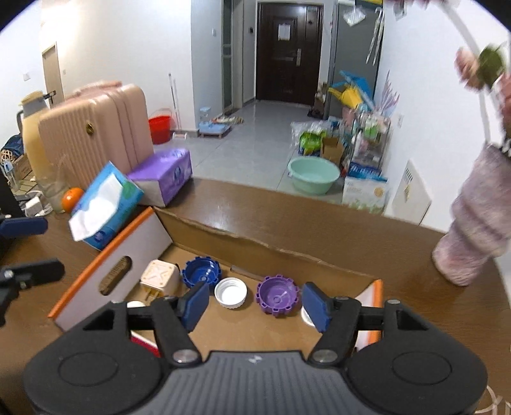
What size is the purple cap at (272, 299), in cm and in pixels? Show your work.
Physical size ~ 5.6 cm
Endpoints: (261, 310), (293, 280)
Apparent size = sqrt((293 - 261)**2 + (310 - 280)**2) = 44 px
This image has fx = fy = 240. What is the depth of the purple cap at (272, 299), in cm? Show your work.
Depth = focal length * physical size / apparent size = 240 * 5.6 / 44 = 30.5 cm
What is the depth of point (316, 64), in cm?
336.7
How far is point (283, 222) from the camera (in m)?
0.42
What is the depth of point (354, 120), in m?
1.79
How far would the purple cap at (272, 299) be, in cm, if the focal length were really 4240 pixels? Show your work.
Depth = focal length * physical size / apparent size = 4240 * 5.6 / 44 = 539.6 cm
